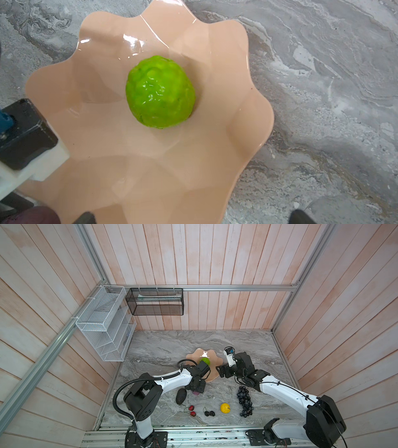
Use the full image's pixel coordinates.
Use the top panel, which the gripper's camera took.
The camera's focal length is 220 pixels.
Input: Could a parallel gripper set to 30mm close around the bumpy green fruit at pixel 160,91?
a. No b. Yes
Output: a
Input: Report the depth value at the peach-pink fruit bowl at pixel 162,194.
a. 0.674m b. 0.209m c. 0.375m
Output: b
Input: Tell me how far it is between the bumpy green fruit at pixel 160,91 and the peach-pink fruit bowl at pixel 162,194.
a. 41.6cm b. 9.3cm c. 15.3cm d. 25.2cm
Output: b
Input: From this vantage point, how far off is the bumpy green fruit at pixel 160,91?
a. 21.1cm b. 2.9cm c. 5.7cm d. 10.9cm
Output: a
